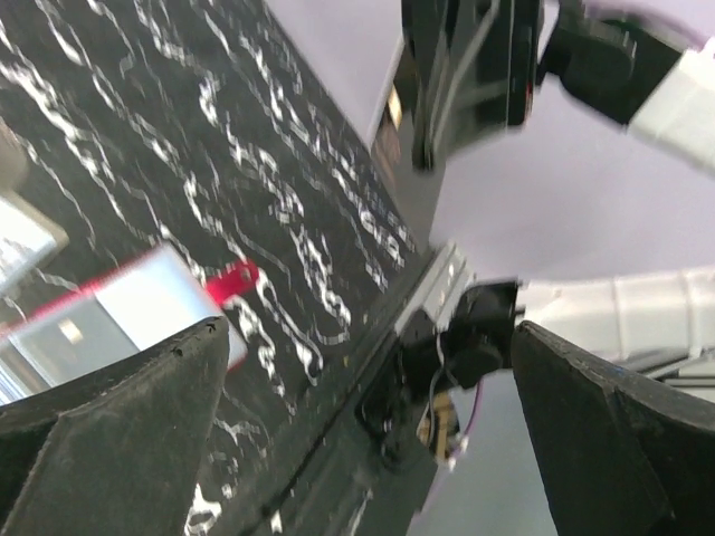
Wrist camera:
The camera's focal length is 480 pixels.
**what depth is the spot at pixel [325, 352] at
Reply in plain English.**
The spot at pixel [325, 352] has a depth from the camera of 17.9 inches.

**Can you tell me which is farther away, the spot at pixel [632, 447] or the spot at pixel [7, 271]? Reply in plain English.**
For the spot at pixel [632, 447] versus the spot at pixel [7, 271], the deeper object is the spot at pixel [7, 271].

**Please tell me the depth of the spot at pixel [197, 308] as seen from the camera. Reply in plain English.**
The distance from the camera to the spot at pixel [197, 308] is 13.5 inches.

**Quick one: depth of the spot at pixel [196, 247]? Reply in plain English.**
The camera sees the spot at pixel [196, 247] at a depth of 15.7 inches.

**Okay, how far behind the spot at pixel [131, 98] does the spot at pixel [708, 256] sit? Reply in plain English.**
The distance from the camera to the spot at pixel [708, 256] minus the distance to the spot at pixel [131, 98] comes out to 7.7 inches.

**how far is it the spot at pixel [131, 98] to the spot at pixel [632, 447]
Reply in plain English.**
The distance separating the spot at pixel [131, 98] and the spot at pixel [632, 447] is roughly 17.6 inches.

